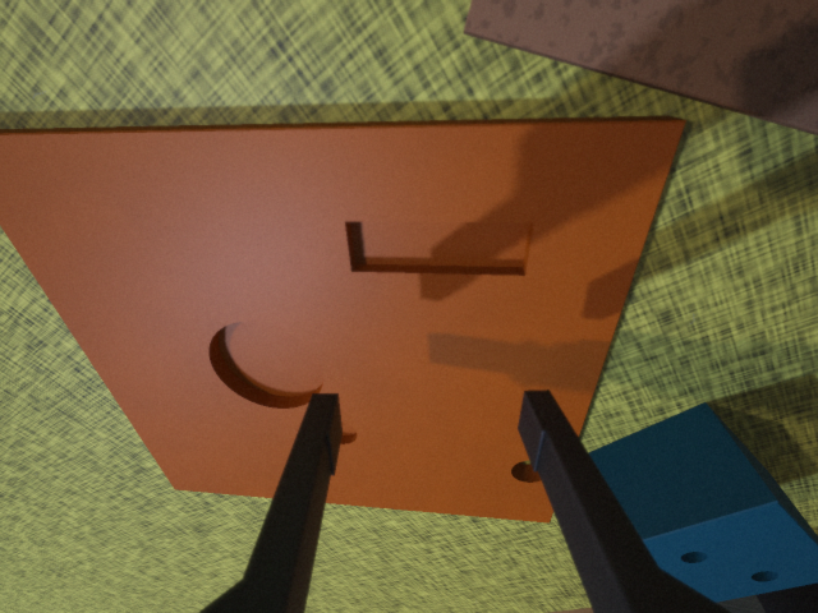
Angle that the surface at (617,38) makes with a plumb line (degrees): 90°
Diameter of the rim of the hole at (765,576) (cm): 1 centimetre
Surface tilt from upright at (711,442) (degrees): 0°
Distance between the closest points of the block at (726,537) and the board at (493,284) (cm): 1 centimetre
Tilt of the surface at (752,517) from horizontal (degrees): 1°
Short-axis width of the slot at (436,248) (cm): 2 centimetres
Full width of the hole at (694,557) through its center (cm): 1 centimetre
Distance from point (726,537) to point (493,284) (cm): 13 centimetres
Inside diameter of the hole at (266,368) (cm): 5 centimetres
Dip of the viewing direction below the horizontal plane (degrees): 56°
